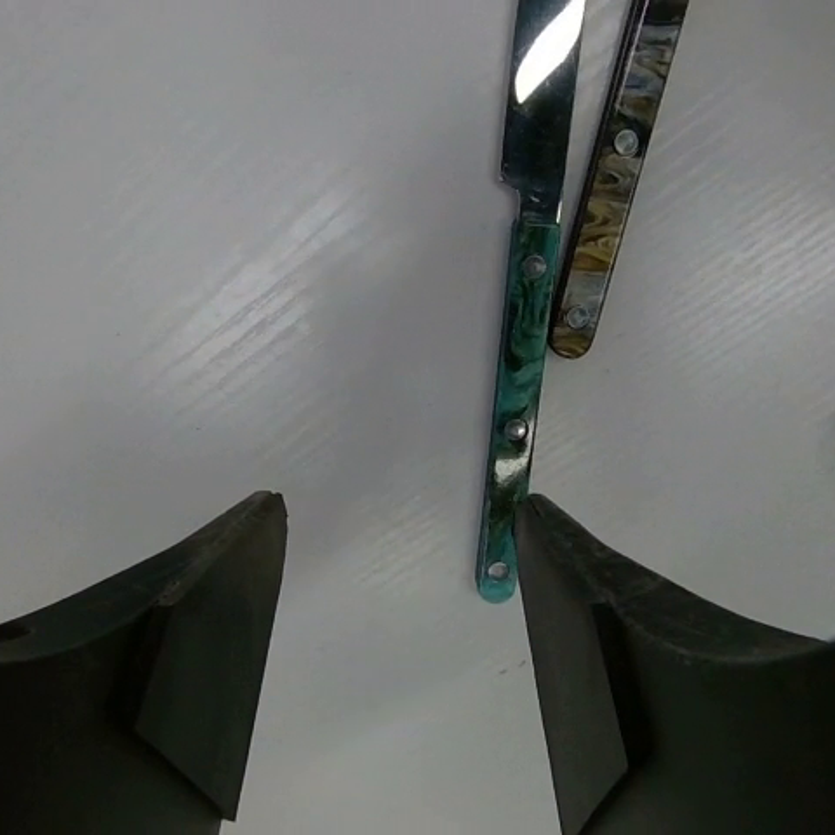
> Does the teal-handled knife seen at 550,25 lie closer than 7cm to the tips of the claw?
no
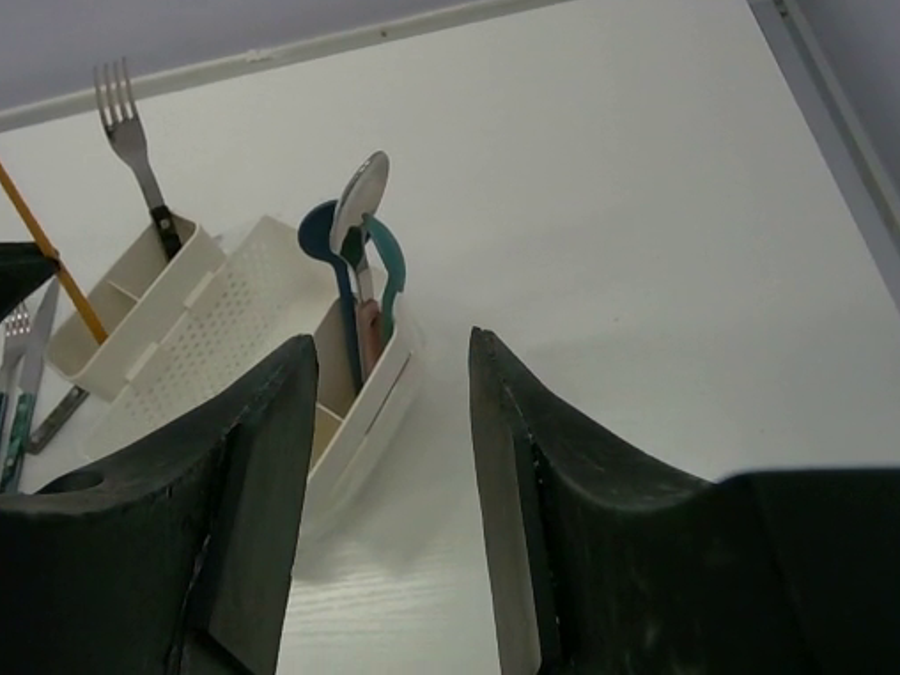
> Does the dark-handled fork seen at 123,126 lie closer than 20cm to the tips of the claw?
no
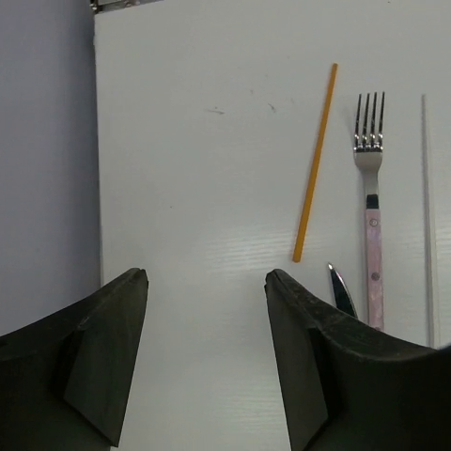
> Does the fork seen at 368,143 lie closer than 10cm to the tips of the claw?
no
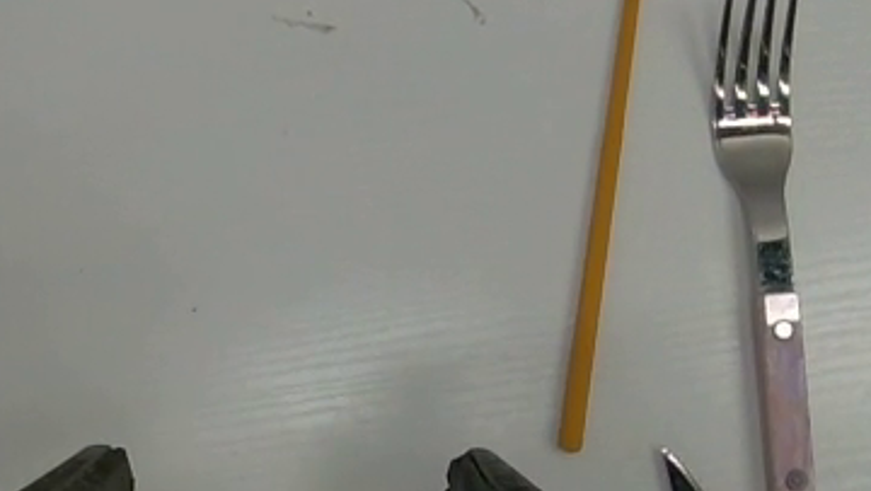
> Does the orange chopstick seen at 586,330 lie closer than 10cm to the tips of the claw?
no
